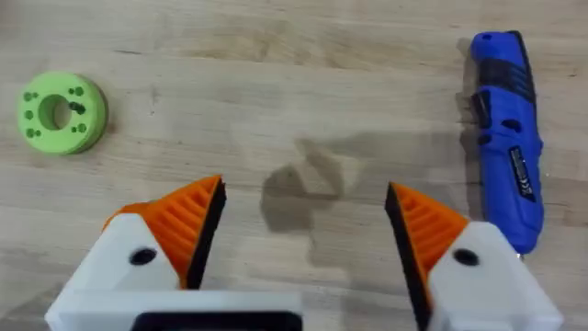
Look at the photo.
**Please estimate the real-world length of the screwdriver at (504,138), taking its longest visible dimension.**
Around 7.9 in, longest side.

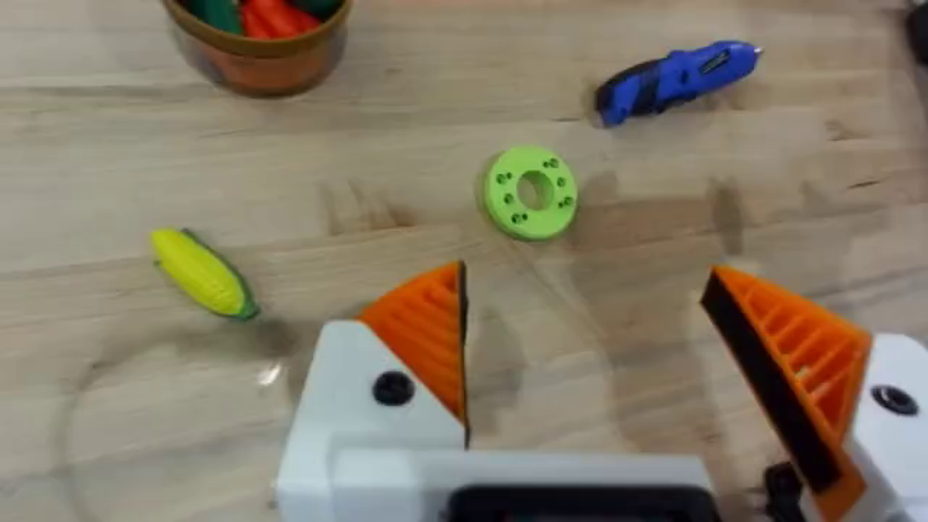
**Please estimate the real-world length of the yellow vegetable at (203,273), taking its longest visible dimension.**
Around 3.7 in, longest side.

